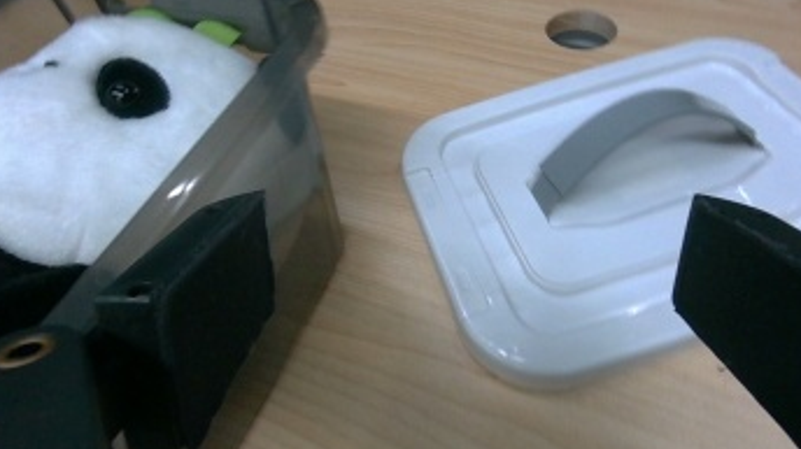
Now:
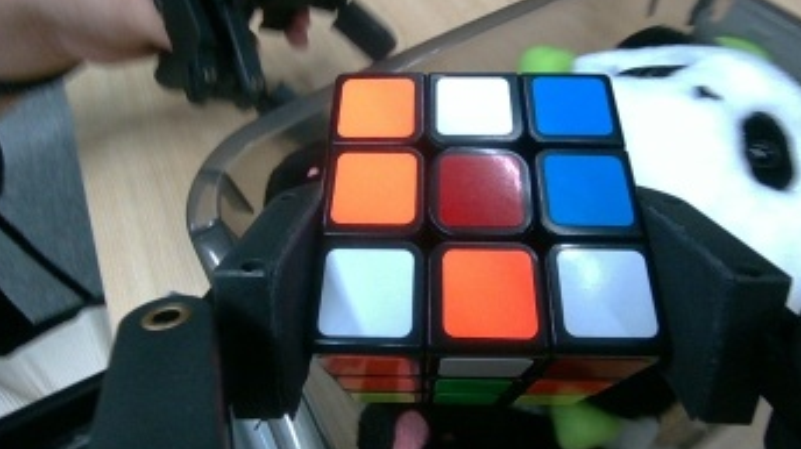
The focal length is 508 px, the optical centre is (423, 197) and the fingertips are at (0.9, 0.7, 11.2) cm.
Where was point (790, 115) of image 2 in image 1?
[142, 51]
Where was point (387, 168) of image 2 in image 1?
out of view
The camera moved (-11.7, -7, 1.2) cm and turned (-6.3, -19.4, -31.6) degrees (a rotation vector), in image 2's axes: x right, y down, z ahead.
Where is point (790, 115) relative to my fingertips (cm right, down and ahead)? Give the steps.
Match in image 1: (142, 51)
Lens distortion: small
Without the rotation = (142, 51) rotated by (6.3, 19.4, 31.6) degrees = (445, -71)
Shift in x = 445 - 790 = -345 px
Pixels from centre = 445 - 423 = 22 px
Depth = (focal length × move right - pixels from centre × move ahead) / shift = (508 × (-11.7) - 22 × 1.2) / (-345) = (-5943.6 - 26.4) / (-345) = -5970 / (-345) = 17.3 cm
Right of the camera ≈ 12.7 cm
Down from the camera ≈ -2.8 cm
Offset = (right, down, depth) - fingertips = (12.7, -2.8, 17.3) - (0.9, 0.7, 11.2) = (11.8, -3.5, 6.1) cm
Between the fingers? no
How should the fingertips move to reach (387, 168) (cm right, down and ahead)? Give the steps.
Match in image 1: out of view, so can't triangulate
Estimated depth ≈ 9.4 cm
Right of the camera = (x - centre x) × depth / focal length = (387 - 423) × 9.4 / 508 = -0.7 cm
Down from the camera = (y - centre y) × depth / focal length = (168 - 197) × 9.4 / 508 = -0.5 cm
Offset = (right, down, depth) - fingertips = (-0.7, -0.5, 9.4) - (0.9, 0.7, 11.2) = (-1.6, -1.2, -1.8) cm
Between the fingers? maybe
